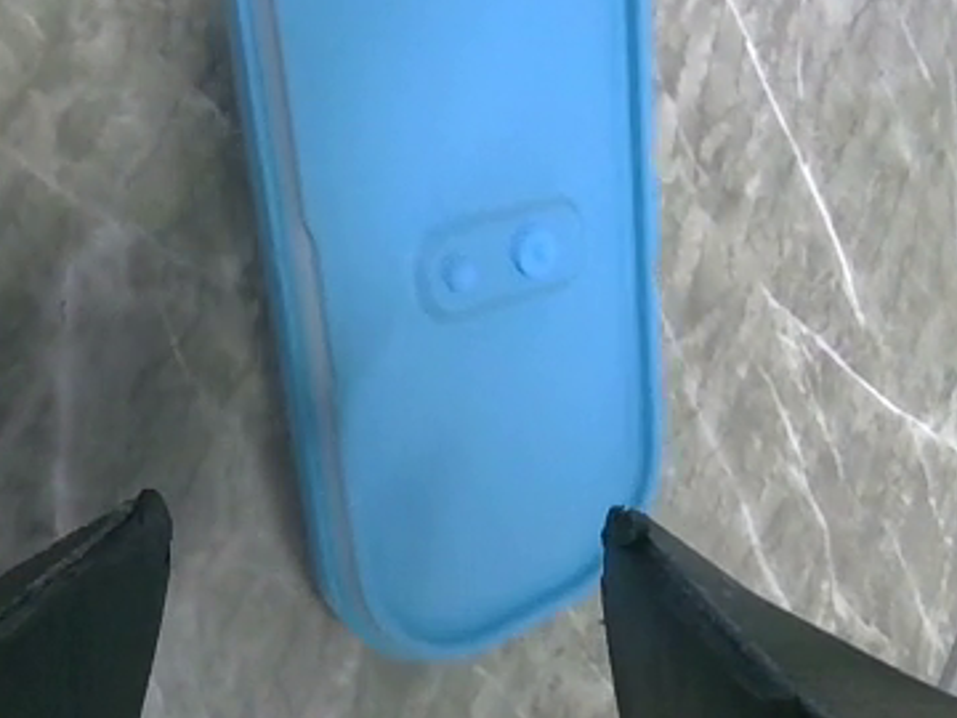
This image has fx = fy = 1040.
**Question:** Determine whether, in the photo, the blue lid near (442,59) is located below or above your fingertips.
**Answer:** Above

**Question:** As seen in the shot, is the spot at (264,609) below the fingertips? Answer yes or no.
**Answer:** Yes

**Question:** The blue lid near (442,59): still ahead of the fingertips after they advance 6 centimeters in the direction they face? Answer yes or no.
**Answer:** Yes

